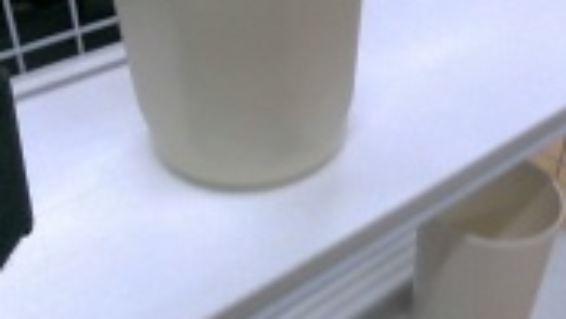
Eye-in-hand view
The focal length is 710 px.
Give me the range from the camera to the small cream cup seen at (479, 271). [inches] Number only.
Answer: 13
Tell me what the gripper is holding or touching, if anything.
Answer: Nothing that can be seen.
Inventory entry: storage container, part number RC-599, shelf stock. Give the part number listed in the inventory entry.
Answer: The part number is RC-599.
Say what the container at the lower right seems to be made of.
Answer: It seems to be made of plastic.
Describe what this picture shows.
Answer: A pale, cream-coloured container stands on a white shelf, with another open cream container below at the lower right, part of a wire grid at the upper left and a dark object at the left edge.
